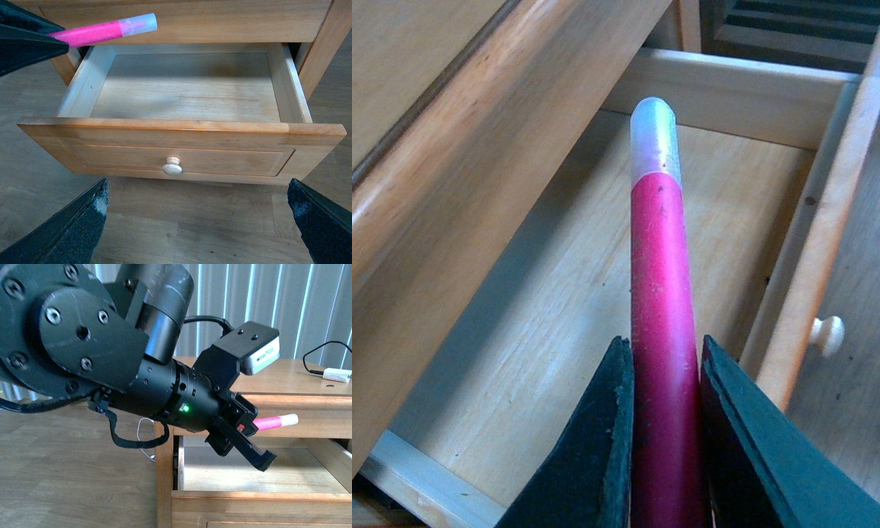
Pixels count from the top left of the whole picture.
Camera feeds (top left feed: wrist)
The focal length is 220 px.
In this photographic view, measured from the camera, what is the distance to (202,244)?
53.5 cm

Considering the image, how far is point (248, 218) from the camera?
1.842ft

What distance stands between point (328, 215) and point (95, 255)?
23.56 inches

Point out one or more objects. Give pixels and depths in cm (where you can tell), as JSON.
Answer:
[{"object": "pink marker", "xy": [105, 30]}, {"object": "drawer", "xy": [181, 157], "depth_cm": 28.4}]

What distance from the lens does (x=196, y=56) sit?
18.31 inches

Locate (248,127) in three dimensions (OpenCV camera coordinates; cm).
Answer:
(7.4, -0.7, 22.6)

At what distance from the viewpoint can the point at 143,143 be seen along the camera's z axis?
265 mm

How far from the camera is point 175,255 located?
20.75 inches

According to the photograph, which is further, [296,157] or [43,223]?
[296,157]

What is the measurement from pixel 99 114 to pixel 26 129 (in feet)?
0.48

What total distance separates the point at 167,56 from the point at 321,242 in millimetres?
451

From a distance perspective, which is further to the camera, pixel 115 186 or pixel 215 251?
pixel 115 186

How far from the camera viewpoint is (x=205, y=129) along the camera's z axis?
0.756ft

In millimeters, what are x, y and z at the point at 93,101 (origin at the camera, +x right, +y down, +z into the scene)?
(-154, -62, 409)

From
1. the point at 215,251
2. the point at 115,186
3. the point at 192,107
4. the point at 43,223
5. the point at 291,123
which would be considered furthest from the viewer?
the point at 115,186

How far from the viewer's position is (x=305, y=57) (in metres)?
0.32

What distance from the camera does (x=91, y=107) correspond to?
401mm

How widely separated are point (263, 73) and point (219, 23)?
0.18 meters
